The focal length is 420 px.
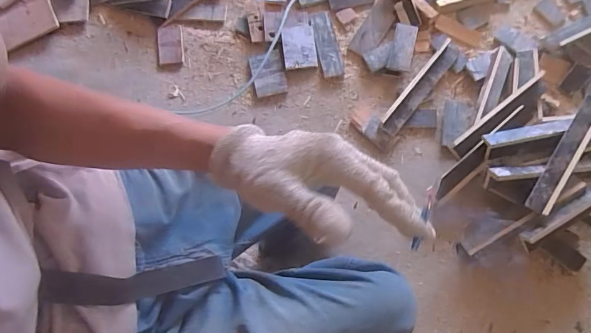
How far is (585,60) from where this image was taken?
1411 mm

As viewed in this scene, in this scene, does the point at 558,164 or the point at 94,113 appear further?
the point at 558,164

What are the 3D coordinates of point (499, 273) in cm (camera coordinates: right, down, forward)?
(59.7, 31.2, 122.2)

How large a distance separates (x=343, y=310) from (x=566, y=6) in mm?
1502

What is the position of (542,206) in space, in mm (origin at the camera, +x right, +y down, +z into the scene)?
(683, 110, 1155)

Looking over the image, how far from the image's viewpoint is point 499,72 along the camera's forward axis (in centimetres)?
138.7

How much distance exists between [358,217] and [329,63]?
0.548m

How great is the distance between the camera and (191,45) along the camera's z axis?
1553 mm

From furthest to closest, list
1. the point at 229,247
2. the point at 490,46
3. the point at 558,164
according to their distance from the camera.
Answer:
the point at 490,46 > the point at 558,164 > the point at 229,247

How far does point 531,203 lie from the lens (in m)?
1.176

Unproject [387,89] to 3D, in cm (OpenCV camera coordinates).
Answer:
(31.4, -26.3, 144.3)

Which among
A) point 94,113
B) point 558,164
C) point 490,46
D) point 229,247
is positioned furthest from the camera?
point 490,46

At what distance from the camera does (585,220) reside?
1220mm

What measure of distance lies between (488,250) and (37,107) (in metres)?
1.209

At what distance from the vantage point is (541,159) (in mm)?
1235

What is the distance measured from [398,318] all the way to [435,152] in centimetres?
90.1

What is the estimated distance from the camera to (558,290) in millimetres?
1215

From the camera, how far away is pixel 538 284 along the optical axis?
47.96 inches

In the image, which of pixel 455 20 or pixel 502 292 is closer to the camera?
pixel 502 292

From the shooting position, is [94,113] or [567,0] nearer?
[94,113]

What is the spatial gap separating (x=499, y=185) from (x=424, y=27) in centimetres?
61.8

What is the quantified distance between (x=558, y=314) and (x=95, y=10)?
1849mm

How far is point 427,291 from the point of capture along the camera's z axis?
1.257 meters
